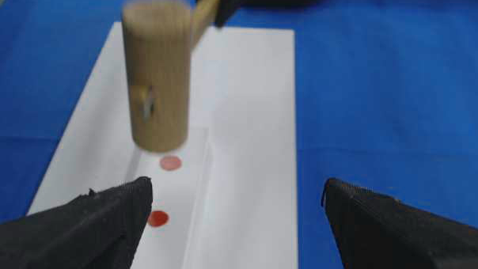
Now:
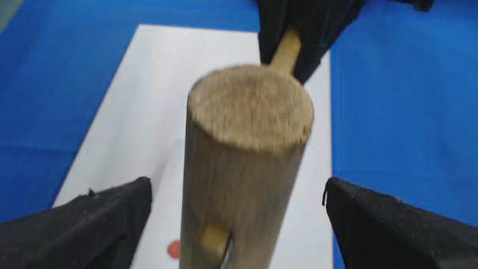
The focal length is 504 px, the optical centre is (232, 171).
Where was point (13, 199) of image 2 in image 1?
[0, 185]
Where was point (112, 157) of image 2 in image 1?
[93, 143]
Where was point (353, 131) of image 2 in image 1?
[316, 113]
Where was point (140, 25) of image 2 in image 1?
[115, 23]
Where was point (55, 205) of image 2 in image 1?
[40, 188]
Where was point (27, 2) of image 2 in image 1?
[6, 4]
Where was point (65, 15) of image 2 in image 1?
[43, 15]
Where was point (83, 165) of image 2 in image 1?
[65, 152]
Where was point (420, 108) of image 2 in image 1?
[377, 91]
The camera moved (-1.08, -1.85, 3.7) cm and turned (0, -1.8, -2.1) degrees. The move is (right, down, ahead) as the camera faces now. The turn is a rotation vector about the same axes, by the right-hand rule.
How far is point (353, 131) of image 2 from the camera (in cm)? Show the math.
Same point in image 1: (316, 113)
Lens distortion: small
Corrected for the turn = (316, 113) rotated by (0, 1.8, 2.1) degrees = (334, 116)
Shift in x = 334 - 353 = -19 px
Pixels from centre = 334 - 232 = 102 px
Depth = (focal length * move right - pixels from centre * move ahead) / shift = (504 * (-1.08) - 102 * 3.7) / (-19) = (-544.32 - 377.4) / (-19) = -921.72 / (-19) = 48.5 cm
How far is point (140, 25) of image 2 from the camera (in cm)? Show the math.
Same point in image 1: (115, 23)
Lens distortion: small
Corrected for the turn = (115, 23) rotated by (0, 1.8, 2.1) degrees = (137, 20)
Shift in y = 20 - 25 = -5 px, too small to triangulate
Estimated depth: about 60.1 cm
